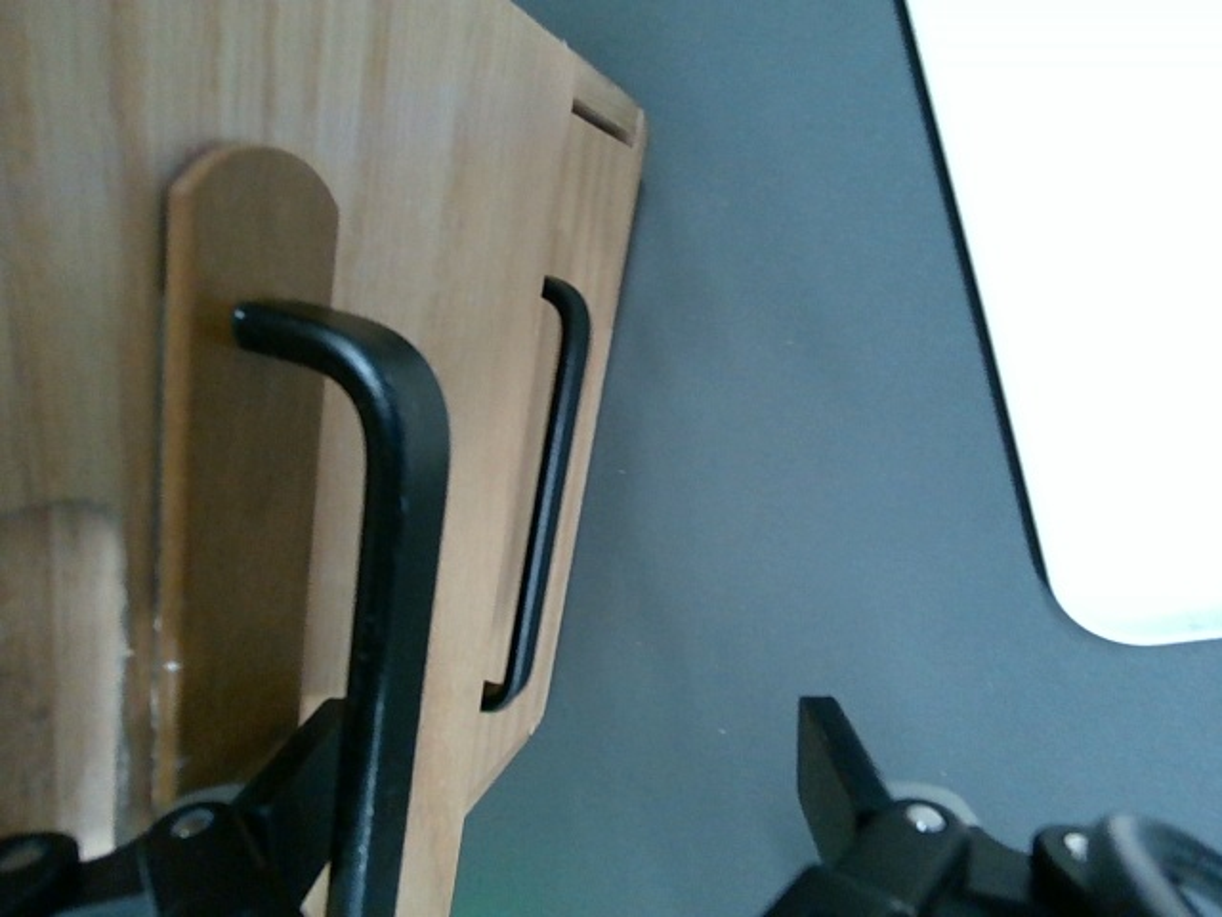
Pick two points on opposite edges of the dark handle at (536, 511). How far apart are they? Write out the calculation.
Physical span ~ 15.9 cm
Edges: (509, 703), (570, 285)
Span in the image = sqrt((570 - 509)**2 + (703 - 285)**2) = 422 px
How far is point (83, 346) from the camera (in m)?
0.101
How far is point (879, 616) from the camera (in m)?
0.369
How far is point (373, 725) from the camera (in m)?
0.115
